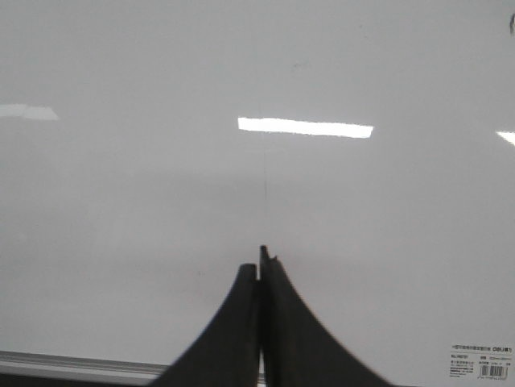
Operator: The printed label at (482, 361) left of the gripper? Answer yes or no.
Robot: No.
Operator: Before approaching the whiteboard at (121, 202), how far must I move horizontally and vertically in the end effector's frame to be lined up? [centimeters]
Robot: 10.9 cm to the left and 5.3 cm down.
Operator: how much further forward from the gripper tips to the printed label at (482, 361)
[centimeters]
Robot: Roughly 14.9 cm.
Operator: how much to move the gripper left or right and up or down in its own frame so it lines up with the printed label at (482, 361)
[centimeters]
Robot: 17.5 cm to the right and 17.0 cm down.
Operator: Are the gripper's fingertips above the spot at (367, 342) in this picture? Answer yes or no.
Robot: Yes.
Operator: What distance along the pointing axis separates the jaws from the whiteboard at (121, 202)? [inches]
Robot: Roughly 7.4 in.
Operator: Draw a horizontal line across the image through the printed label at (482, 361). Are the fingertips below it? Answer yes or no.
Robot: No.
